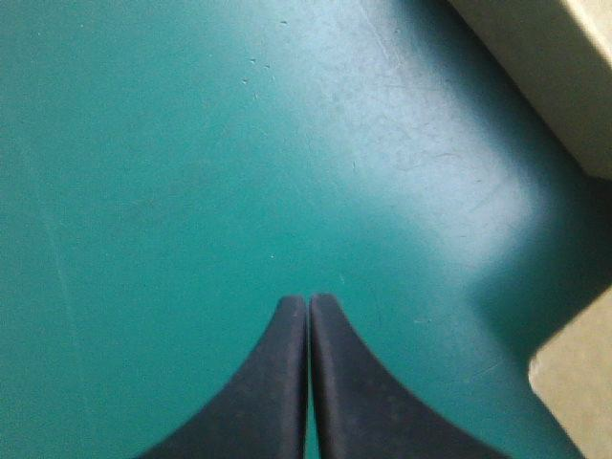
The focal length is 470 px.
**Question:** Distance of pixel (106, 178) from the lens?
**Answer:** 12.1 inches

**Question:** How far from the camera would you say pixel (489, 363) is?
**Answer:** 10.5 inches

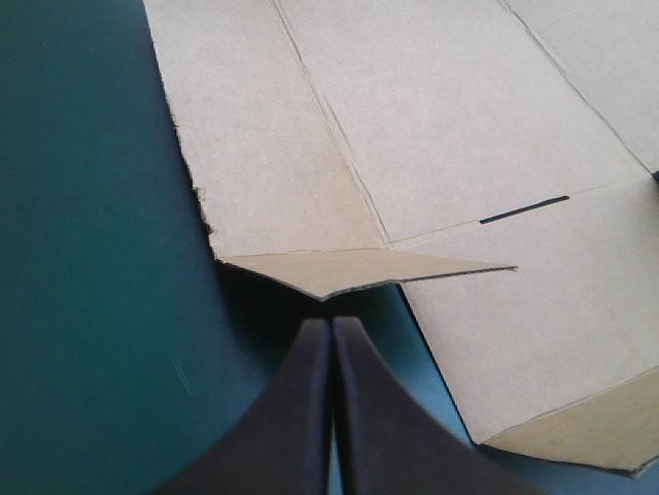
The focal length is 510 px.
**Question:** Distance of the box located at (463, 124) from the lens?
**Answer:** 13.3 inches

**Question:** How far from the camera would you say pixel (413, 105) is?
**Answer:** 13.5 inches

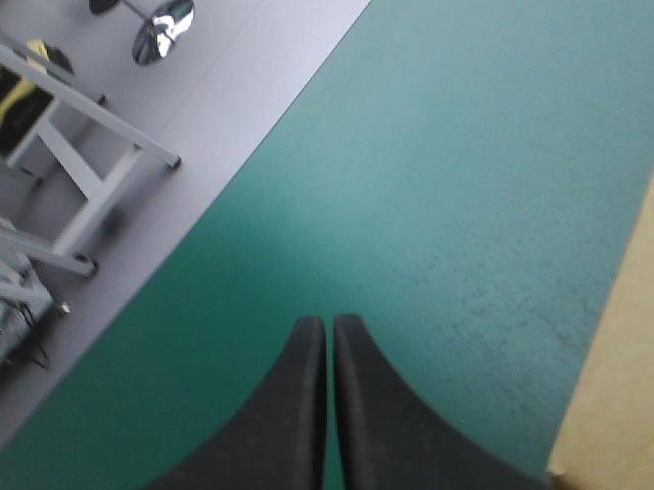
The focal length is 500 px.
**Question:** Distance of pixel (609, 223) from the lens?
**Answer:** 13.9 inches

**Question:** How far from the camera would you say the box located at (613, 408) is?
**Answer:** 12.1 inches

